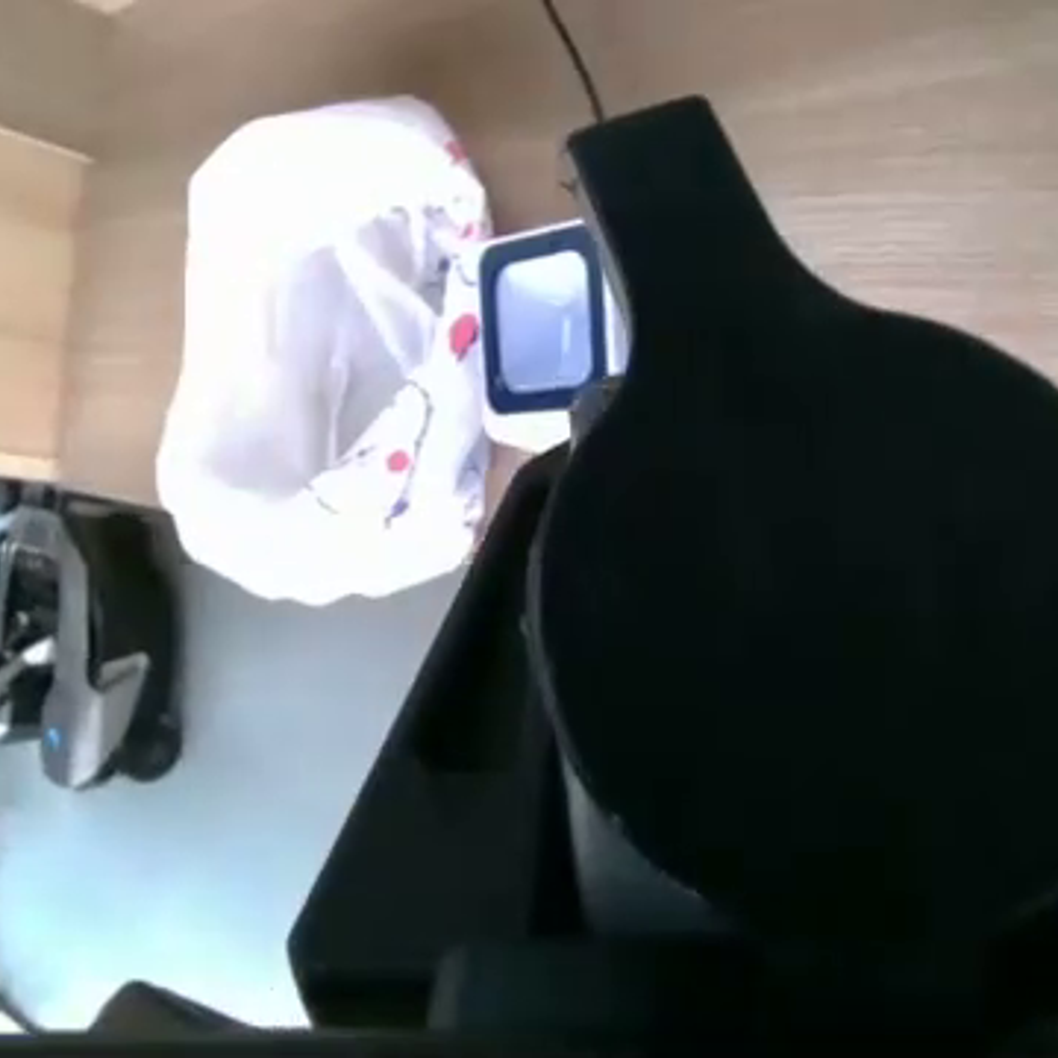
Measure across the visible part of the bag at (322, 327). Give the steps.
Actual span: about 30.8 cm
Endpoints: (319, 604), (326, 107)
Apparent span = sqrt((326 - 319)^2 + (604 - 107)^2) = 497 px
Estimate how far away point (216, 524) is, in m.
0.643
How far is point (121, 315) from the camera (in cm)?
89.0
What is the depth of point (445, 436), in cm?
56.1
